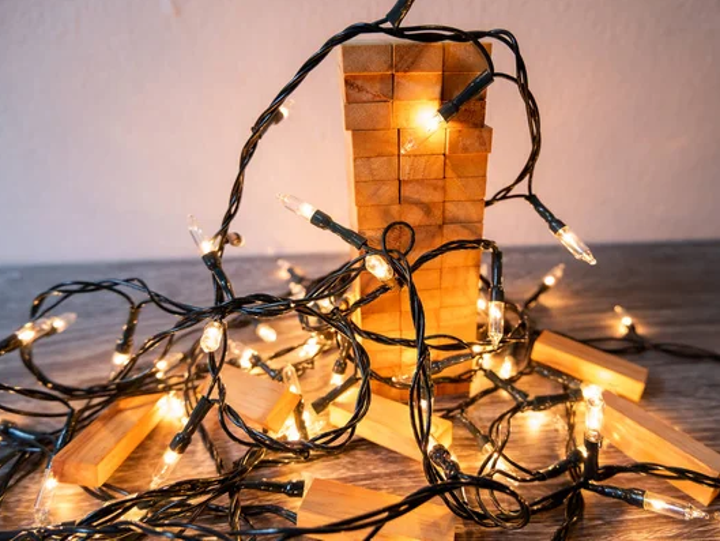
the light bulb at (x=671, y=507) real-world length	2.8 centimetres
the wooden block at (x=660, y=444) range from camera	26.6 centimetres
